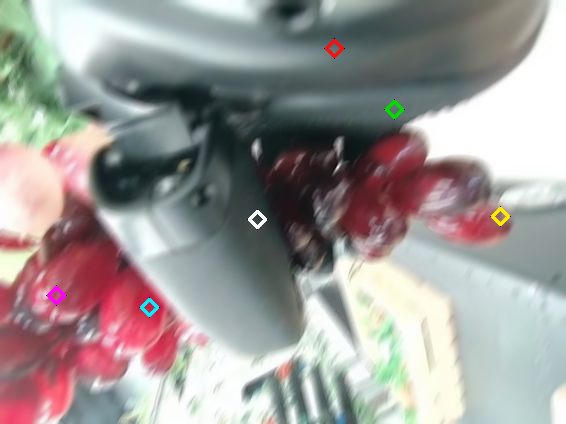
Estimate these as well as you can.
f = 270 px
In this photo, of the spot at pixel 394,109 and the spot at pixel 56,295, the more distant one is the spot at pixel 56,295.
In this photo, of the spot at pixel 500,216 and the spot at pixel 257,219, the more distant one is the spot at pixel 500,216.
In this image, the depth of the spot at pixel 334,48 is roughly 51 mm.
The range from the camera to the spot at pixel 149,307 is 101 mm.
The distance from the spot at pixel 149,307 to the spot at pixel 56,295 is 29 mm.
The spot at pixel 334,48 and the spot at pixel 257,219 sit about 39 mm from each other.
